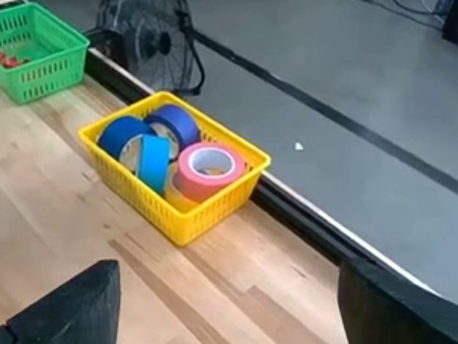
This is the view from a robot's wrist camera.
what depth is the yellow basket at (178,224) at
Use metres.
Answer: 0.411 metres
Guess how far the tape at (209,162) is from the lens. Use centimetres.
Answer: 45.4 centimetres
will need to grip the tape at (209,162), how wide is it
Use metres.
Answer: 0.062 metres
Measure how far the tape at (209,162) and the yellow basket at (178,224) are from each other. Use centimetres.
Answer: 7.4 centimetres
